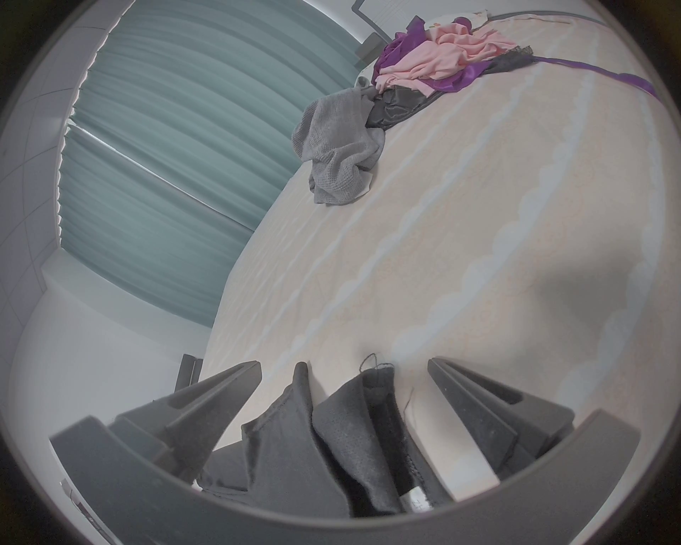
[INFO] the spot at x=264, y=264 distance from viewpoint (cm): 47.7
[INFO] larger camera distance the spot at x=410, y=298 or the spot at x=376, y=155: spot at x=376, y=155
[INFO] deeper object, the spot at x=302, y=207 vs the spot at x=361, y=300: spot at x=302, y=207
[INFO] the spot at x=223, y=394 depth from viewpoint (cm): 5.7
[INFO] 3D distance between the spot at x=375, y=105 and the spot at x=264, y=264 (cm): 44.8
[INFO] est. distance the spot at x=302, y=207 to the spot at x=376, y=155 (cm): 24.4
